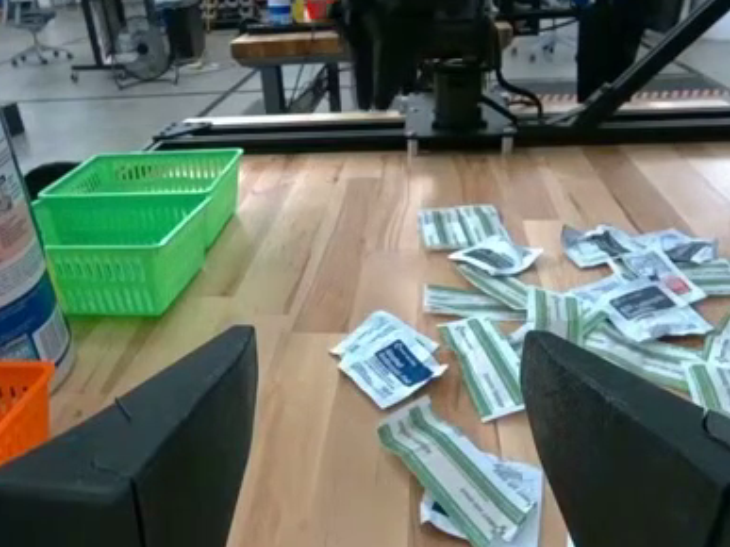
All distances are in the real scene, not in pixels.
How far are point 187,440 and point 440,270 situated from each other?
1.367ft

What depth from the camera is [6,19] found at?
443.5 centimetres

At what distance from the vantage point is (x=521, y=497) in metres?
0.284

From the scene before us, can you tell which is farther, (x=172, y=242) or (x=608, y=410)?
(x=172, y=242)

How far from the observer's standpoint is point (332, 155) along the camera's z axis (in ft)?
2.444

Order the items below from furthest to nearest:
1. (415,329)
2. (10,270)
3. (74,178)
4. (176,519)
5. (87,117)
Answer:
(87,117) → (74,178) → (415,329) → (10,270) → (176,519)

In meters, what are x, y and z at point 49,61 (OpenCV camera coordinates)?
(-2.579, -1.739, 4.857)

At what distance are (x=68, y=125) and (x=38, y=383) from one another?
3.810m

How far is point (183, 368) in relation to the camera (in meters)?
0.086

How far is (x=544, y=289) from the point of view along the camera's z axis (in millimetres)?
448

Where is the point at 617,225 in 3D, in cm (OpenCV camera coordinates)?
(21.8, -4.2, 53.5)

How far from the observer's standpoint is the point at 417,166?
692mm

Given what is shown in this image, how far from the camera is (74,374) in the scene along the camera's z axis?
1.259 ft

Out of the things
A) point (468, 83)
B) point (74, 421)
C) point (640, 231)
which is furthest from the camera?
point (468, 83)

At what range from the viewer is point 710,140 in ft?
2.368

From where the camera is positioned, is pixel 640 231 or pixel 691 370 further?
pixel 640 231

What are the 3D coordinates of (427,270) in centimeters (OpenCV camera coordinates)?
(4.8, -0.3, 47.9)

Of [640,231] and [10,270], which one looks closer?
[10,270]

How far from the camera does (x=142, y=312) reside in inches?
16.84

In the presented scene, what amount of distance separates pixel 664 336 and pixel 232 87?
4.126 meters

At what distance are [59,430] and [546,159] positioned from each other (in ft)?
1.841

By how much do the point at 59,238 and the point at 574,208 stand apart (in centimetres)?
46.3
